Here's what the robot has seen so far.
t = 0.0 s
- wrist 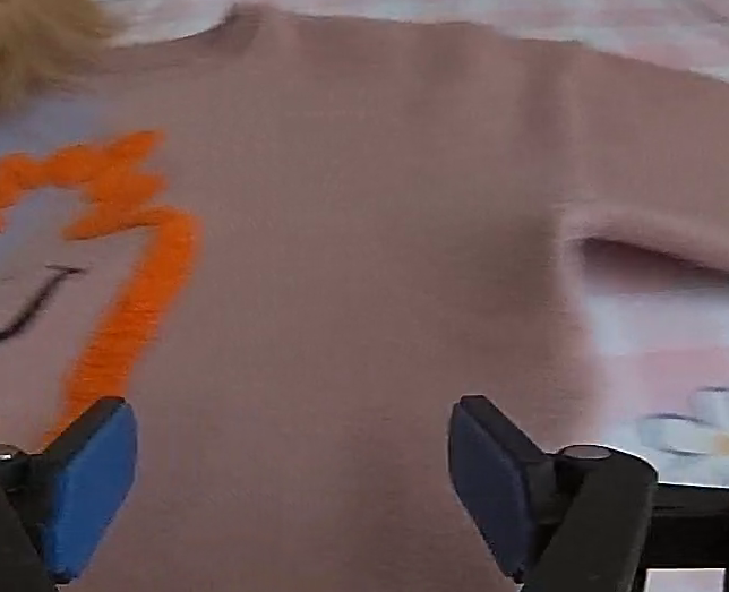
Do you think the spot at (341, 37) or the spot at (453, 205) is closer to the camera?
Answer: spot at (453, 205)
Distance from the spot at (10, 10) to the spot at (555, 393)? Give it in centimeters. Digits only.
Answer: 35.5
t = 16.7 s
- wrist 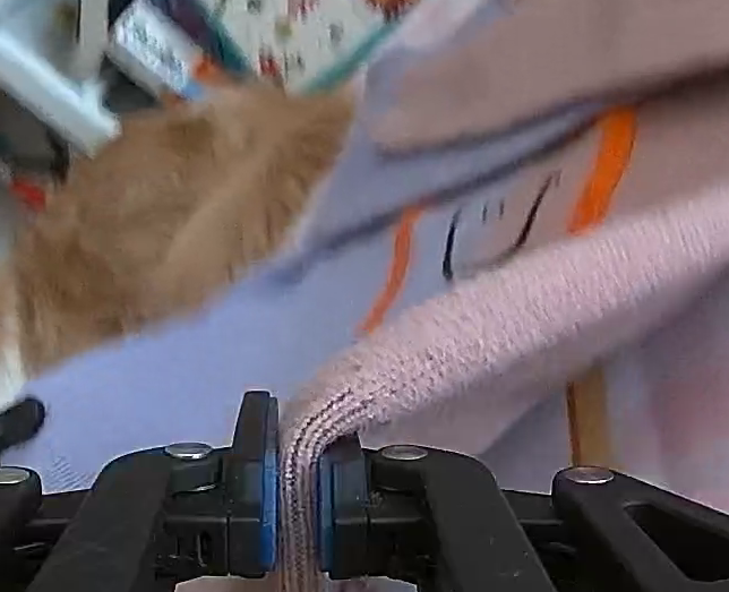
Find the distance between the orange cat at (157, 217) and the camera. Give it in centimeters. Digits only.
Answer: 67.2
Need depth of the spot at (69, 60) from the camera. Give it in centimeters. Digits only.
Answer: 86.2
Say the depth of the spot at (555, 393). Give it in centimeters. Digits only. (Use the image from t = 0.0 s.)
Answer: 20.8
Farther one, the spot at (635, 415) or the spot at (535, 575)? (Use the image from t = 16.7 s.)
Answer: spot at (635, 415)
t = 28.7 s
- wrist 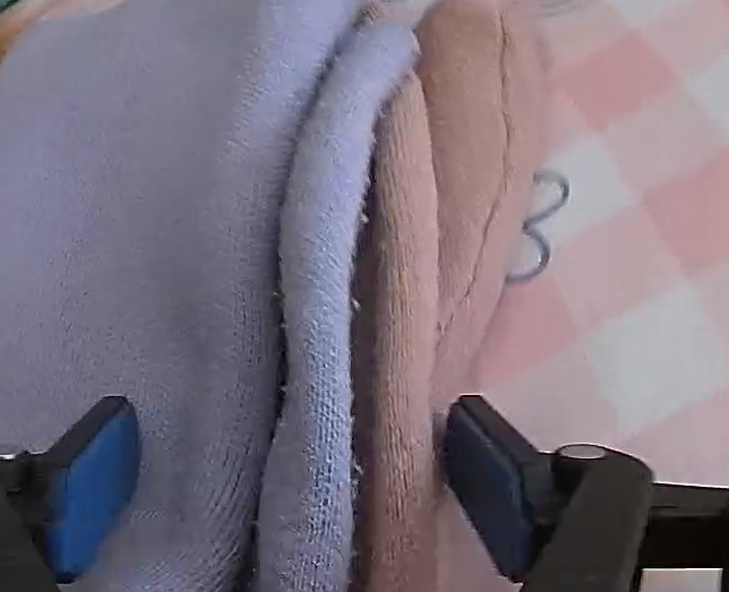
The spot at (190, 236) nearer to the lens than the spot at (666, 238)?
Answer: yes
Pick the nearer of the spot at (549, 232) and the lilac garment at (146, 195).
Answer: lilac garment at (146, 195)
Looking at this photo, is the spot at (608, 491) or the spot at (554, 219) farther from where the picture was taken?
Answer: spot at (554, 219)
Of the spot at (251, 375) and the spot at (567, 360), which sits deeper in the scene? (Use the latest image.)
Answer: spot at (567, 360)
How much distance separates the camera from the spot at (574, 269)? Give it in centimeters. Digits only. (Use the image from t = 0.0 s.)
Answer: 22.9
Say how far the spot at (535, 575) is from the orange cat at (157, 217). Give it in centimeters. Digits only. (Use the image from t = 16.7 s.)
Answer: 63.4
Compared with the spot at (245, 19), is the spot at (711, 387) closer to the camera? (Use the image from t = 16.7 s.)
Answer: yes
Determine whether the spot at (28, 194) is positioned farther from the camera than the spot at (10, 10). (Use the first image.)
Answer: no
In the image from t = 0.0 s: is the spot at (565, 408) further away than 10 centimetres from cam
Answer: yes
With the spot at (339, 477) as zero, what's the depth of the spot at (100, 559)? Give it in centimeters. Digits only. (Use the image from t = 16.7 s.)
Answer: -3.2
